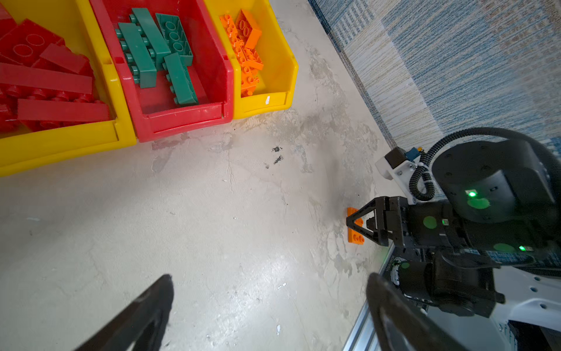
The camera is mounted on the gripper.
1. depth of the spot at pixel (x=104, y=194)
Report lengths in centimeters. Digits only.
21
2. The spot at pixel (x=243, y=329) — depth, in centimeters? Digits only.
25
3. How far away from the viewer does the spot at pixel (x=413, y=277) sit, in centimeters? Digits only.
37
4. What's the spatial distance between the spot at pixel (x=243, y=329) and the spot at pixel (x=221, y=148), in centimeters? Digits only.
23
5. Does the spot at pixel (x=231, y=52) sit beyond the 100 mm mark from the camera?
yes
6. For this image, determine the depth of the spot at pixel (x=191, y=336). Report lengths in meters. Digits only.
0.22
